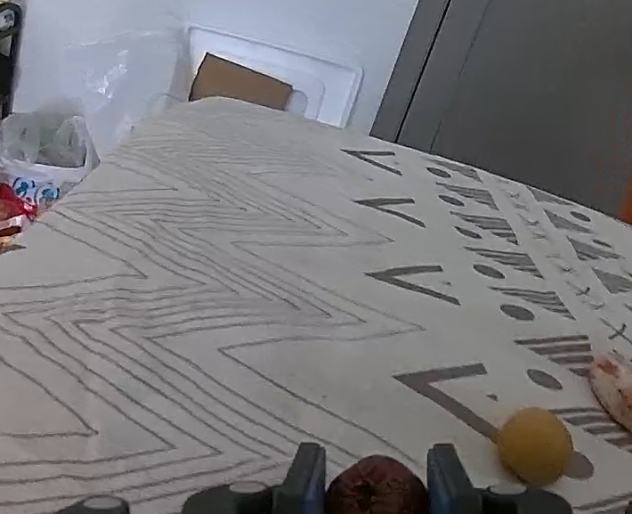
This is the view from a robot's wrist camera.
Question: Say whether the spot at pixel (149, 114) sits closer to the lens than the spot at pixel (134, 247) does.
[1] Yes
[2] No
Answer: 2

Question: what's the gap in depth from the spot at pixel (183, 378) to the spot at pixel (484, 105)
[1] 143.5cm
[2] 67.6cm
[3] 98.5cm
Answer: 1

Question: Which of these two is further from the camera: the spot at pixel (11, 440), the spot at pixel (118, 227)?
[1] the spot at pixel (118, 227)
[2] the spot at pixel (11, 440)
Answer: 1

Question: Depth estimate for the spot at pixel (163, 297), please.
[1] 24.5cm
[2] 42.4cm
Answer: 1

